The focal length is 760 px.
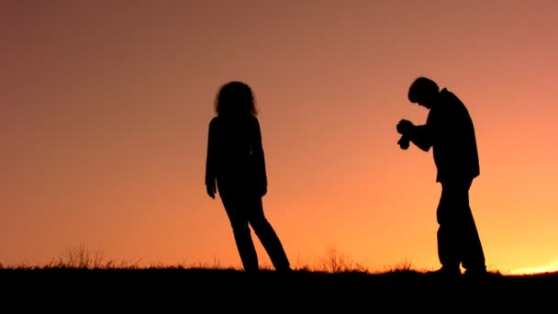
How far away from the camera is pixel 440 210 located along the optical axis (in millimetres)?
8391

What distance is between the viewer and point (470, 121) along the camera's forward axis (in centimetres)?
837

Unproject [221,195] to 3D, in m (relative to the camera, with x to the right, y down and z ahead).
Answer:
(-0.64, 0.43, 8.54)

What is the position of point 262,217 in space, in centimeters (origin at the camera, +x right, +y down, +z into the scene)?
(-18, 67, 845)

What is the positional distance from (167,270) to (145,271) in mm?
313

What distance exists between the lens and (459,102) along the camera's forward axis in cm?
841

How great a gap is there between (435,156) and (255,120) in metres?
2.05

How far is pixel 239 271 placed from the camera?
338 inches

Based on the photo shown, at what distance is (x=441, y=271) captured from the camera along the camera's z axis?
28.2 feet

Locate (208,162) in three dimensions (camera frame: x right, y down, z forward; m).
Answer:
(-0.79, 0.07, 8.60)

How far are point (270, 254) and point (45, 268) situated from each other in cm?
276

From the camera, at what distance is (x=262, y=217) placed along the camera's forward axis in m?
8.45

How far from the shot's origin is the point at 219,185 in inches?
336

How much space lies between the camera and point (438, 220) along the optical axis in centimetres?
845

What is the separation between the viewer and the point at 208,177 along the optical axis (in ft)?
28.1
